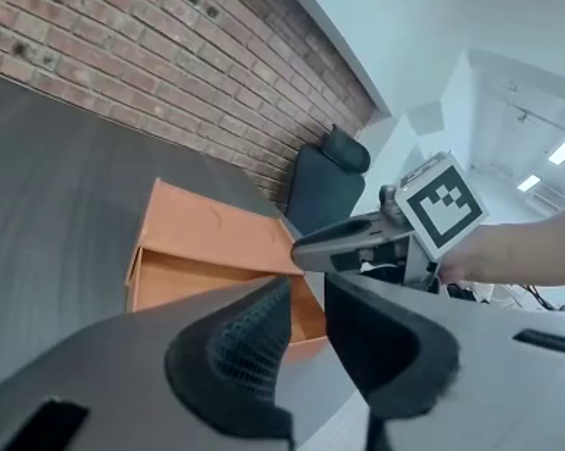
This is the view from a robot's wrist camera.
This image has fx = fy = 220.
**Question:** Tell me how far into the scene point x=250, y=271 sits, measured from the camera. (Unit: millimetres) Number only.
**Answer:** 340

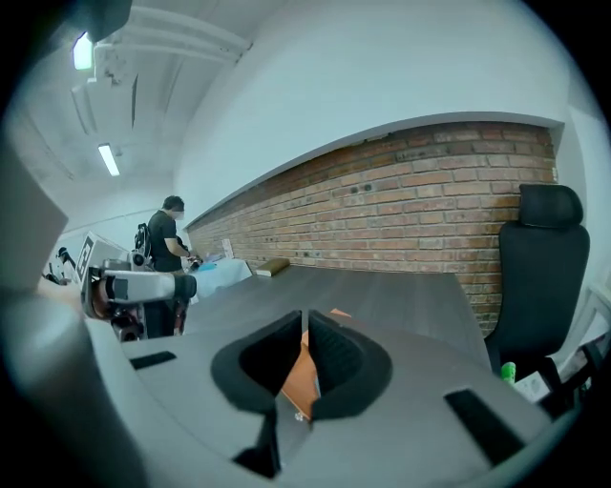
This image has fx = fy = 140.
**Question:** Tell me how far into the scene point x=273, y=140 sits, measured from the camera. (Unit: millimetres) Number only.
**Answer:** 731

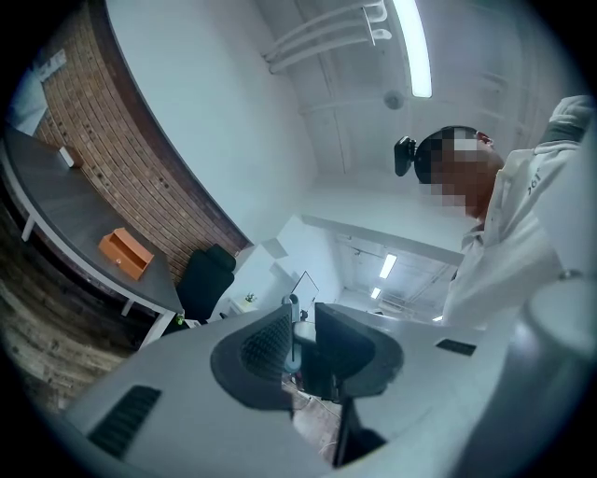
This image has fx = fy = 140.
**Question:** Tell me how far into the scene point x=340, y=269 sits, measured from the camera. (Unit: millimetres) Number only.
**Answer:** 4813

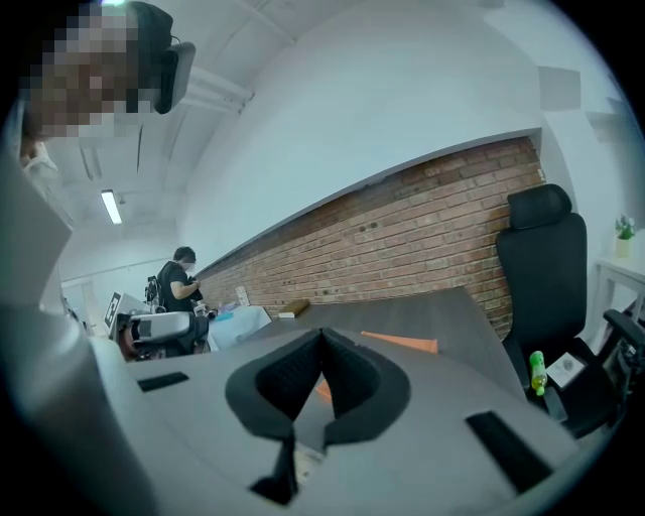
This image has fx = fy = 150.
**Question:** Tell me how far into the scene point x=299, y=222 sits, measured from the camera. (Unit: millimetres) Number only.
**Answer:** 1078

